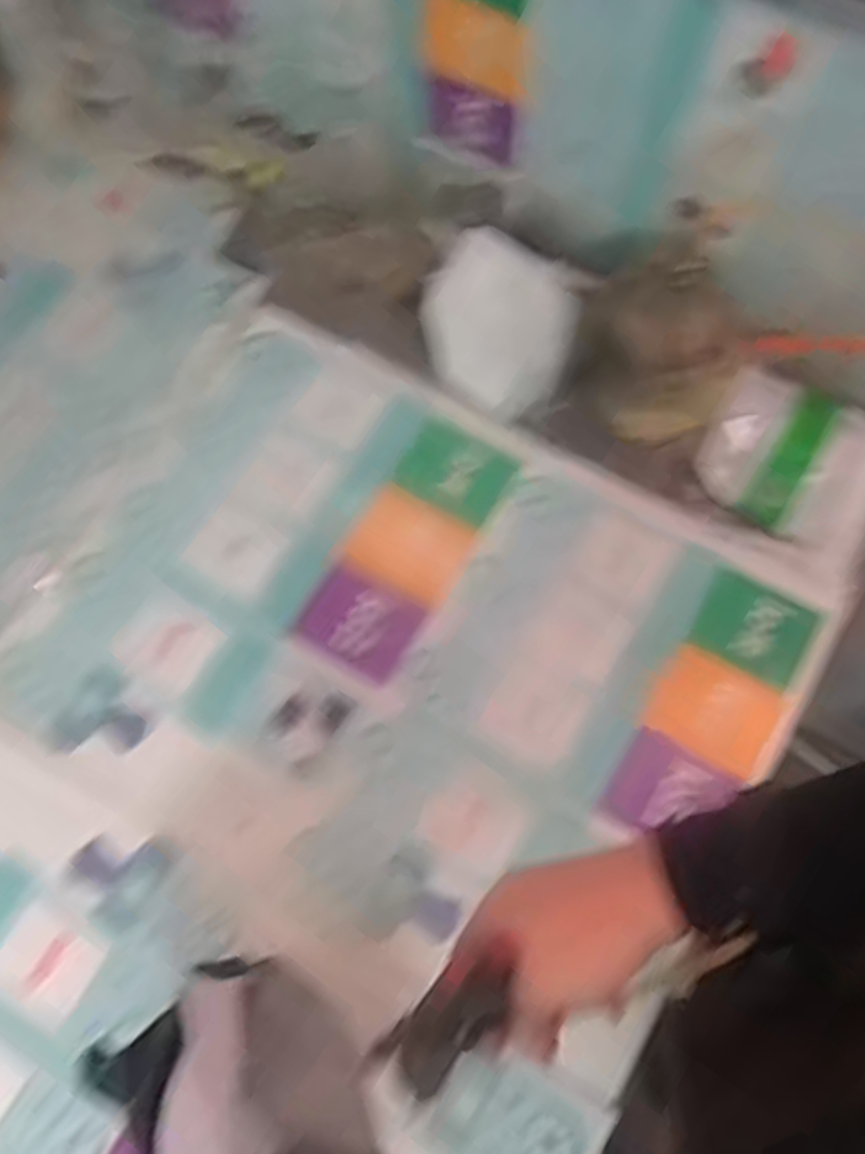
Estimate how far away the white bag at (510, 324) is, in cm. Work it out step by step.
Edges: (535, 253), (456, 395)
True size ≈ 13.2 cm
Size in pixels = √((535 − 456)² + (395 − 253)²) = 162 px
Focal length ≈ 1070 px
Distance = focal length × true size ÷ size in pixels = 1070 × 13.2 ÷ 162 = 87.2 cm
